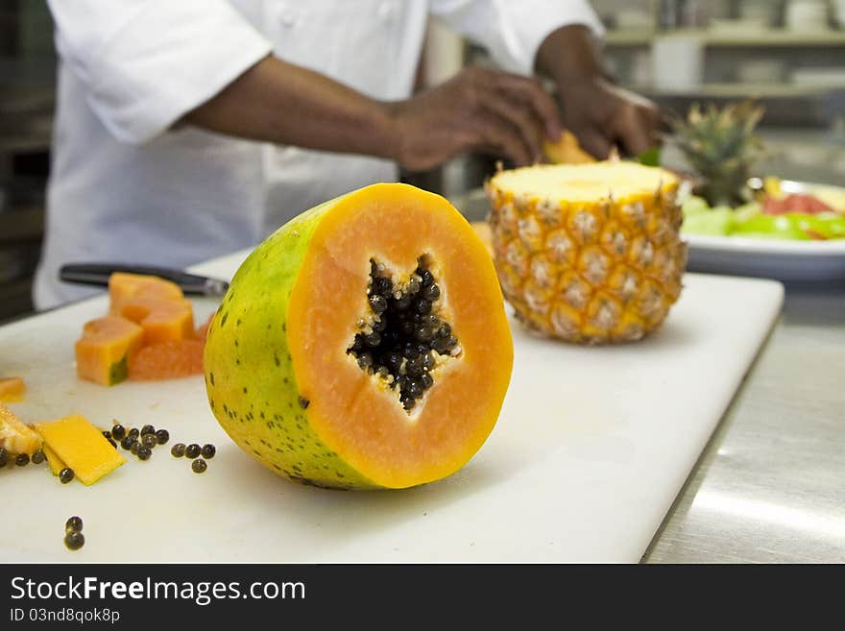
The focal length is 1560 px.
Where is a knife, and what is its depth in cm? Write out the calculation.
Position in the image: (164, 273)
Edges: (60, 269), (228, 284)
Apparent span = √((228 - 60)² + (284 - 269)²) = 169 px
Physical span ≈ 11.8 cm
Depth = focal length × physical span / apparent span = 1560 × 11.8 / 169 = 108.9 cm
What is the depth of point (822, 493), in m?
0.78
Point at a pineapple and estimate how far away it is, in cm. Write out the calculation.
Position in the image: (589, 248)
Edges: (491, 206), (679, 286)
Apparent span = √((679 - 491)² + (286 - 206)²) = 204 px
Physical span ≈ 12.6 cm
Depth = focal length × physical span / apparent span = 1560 × 12.6 / 204 = 96.4 cm
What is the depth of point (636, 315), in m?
0.96
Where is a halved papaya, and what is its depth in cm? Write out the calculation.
Position in the image: (363, 345)
Edges: (248, 451), (475, 235)
Apparent span = √((475 - 248)² + (451 - 235)²) = 313 px
Physical span ≈ 14.9 cm
Depth = focal length × physical span / apparent span = 1560 × 14.9 / 313 = 74.3 cm
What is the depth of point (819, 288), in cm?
116.7
